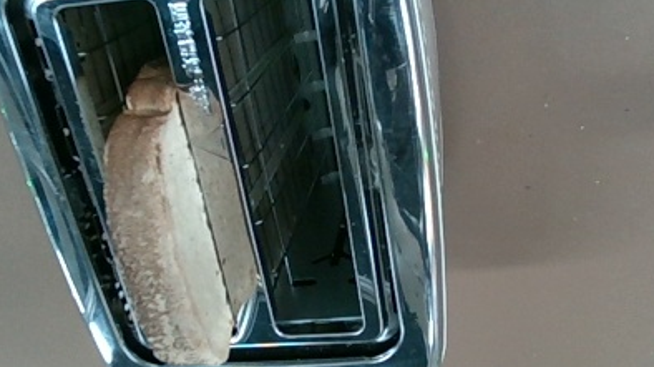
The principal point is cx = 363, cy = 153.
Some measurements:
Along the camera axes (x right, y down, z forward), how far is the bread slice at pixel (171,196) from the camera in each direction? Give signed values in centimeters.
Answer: [-6.0, 1.4, 20.2]
